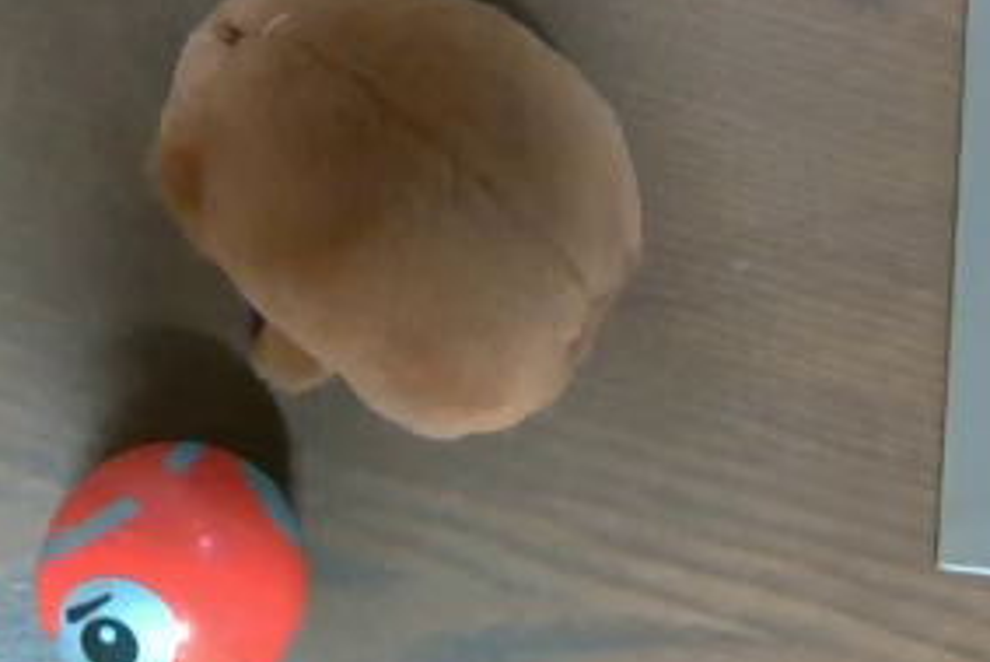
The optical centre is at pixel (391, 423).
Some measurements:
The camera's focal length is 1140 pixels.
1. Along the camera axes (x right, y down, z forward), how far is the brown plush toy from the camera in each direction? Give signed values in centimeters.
0.1, -4.8, 21.6
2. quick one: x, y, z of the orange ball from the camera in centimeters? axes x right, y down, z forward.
-4.4, 2.9, 22.3
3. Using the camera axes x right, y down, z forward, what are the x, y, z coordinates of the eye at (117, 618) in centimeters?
-5.4, 3.8, 22.3
